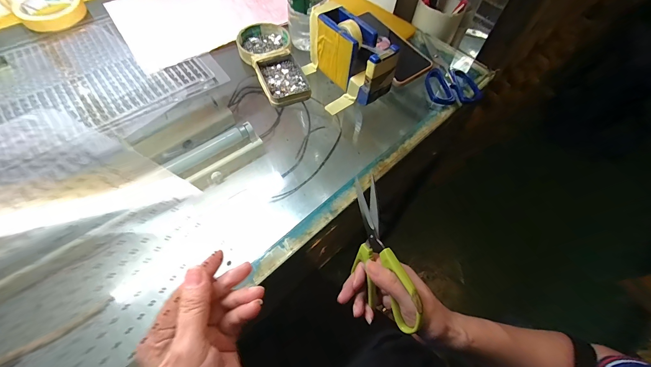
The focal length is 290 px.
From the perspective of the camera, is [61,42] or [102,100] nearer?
[102,100]

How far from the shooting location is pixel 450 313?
0.310 metres

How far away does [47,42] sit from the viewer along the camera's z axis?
0.469 m

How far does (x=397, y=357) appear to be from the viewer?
390 mm

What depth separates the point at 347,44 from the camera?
1.225 ft

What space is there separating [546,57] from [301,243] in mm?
1154

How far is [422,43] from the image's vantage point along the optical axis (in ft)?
1.668

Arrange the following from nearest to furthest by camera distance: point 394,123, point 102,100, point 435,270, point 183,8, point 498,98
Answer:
point 102,100, point 183,8, point 394,123, point 498,98, point 435,270

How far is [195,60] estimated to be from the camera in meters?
0.453

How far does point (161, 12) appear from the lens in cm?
51.9

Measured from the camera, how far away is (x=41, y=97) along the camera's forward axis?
1.321ft

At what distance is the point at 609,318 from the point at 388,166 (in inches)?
45.08

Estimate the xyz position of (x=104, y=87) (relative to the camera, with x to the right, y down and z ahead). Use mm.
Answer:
(-317, -137, 417)

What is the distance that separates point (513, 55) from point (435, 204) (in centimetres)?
63.2

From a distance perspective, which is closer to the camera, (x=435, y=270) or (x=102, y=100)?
(x=102, y=100)

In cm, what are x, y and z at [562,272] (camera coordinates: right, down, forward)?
(85.9, 32.4, 105.6)

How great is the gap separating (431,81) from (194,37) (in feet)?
1.291

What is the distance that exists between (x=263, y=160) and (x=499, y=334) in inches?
17.92

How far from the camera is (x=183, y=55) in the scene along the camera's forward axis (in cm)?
45.8

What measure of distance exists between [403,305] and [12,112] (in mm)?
544

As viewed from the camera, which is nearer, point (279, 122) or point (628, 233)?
point (279, 122)

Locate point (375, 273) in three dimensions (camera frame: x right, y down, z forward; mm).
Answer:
(49, 88, 285)

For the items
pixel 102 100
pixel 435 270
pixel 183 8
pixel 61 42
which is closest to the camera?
pixel 102 100
